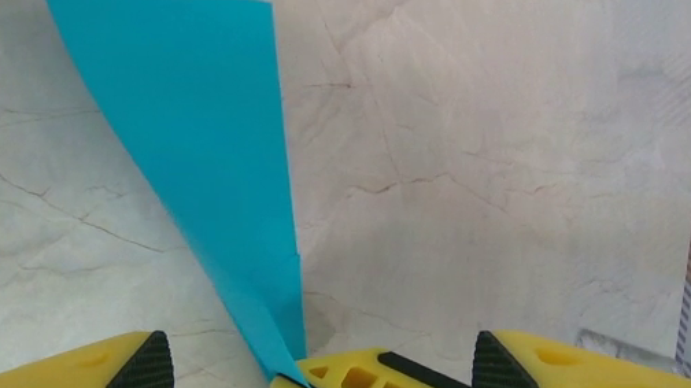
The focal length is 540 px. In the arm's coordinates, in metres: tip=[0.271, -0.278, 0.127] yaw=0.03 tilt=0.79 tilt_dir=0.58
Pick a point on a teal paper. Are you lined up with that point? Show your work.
Teal paper: pixel (180, 71)
Going straight down, the gripper lands at: (100, 245)
Error right in the image ≈ 0.028 m
Error up in the image ≈ 0.057 m
Image right, in the arm's axes = (cos(yaw), sin(yaw)) = (cos(0.03), sin(0.03)) = (1.000, 0.030)
Image up, in the arm's axes = (-sin(yaw), cos(yaw)) = (-0.030, 1.000)
Move = error right × image right + error up × image up = 0.028 × (1.000, 0.030) + 0.057 × (-0.030, 1.000) = (0.026, 0.058) m
New position = tip + move = (0.271, -0.278) + (0.026, 0.058) = (0.297, -0.220) m
Distance to move = √(0.026² + 0.058²) = 0.064 m
Lined up (within 0.02 m)? 0.064 ≥ 0.02, so no
